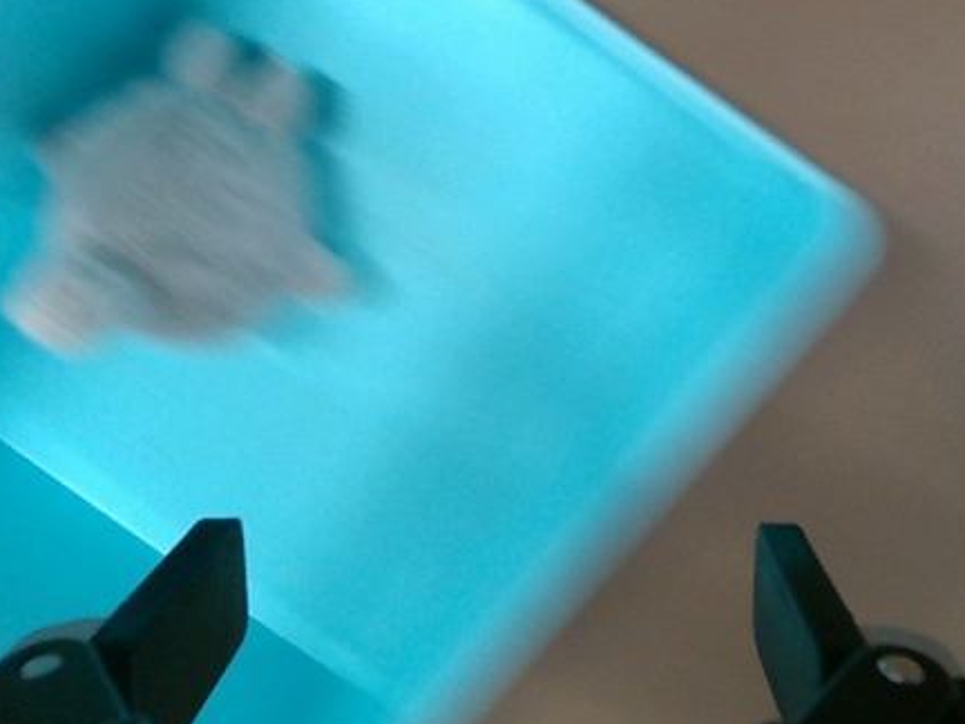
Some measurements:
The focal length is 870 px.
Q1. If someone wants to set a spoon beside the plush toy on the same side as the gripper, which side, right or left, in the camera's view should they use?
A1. Right.

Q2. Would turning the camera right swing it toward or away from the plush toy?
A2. Away from.

